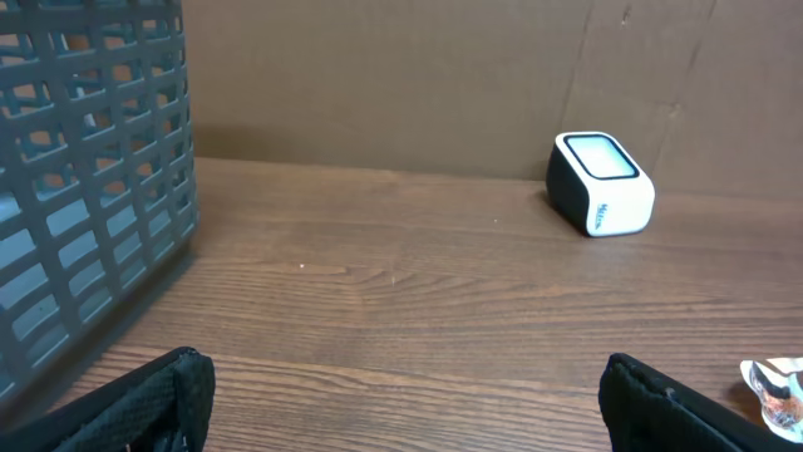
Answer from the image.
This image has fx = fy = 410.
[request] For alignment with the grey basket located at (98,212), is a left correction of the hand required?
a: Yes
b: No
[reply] a: Yes
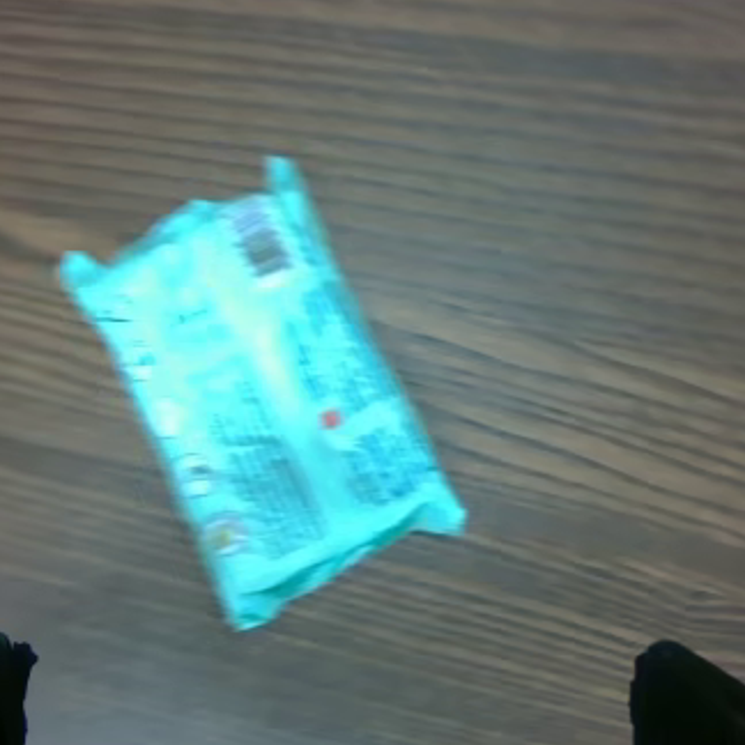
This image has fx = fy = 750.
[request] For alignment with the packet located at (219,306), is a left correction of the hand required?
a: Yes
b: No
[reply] a: Yes
